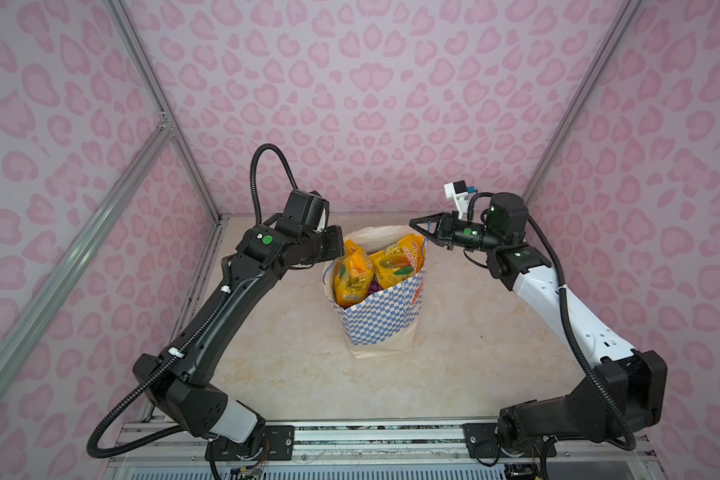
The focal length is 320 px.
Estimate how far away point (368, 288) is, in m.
0.82
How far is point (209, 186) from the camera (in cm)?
115.0
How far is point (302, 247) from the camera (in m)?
0.52
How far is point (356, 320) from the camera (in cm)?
72.5
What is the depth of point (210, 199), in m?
1.18
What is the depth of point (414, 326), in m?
0.87
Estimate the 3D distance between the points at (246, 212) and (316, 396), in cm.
74.6
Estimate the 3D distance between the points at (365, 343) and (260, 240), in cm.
43.9
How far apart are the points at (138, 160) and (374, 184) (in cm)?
71.8
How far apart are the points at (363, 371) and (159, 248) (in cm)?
68.8
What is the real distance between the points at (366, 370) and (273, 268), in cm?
51.8
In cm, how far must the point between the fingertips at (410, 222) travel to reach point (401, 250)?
15.6
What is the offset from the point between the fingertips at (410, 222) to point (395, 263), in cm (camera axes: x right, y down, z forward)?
-1.8, 10.0, 12.2
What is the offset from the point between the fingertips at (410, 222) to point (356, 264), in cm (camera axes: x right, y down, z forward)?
-12.3, 9.8, 3.2
